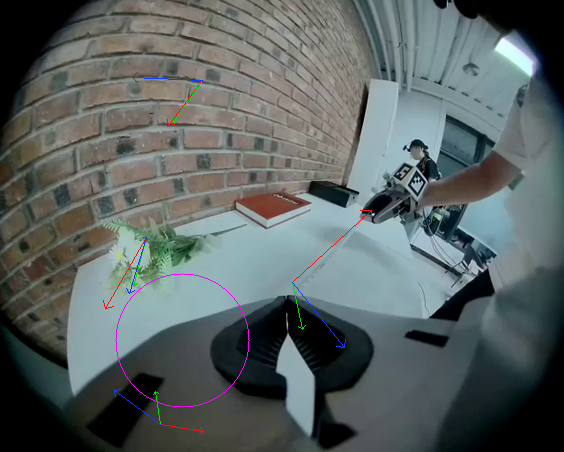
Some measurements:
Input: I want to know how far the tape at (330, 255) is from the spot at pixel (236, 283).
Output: 227 mm
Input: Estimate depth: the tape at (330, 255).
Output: 322 mm
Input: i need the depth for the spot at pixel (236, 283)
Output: 216 mm
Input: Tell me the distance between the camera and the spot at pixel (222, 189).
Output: 391 mm
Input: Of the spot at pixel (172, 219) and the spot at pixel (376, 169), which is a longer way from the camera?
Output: the spot at pixel (376, 169)
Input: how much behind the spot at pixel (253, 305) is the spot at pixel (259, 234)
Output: 263 mm
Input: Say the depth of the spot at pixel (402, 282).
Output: 262 mm
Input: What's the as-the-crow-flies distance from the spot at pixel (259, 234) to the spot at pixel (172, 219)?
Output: 251 mm
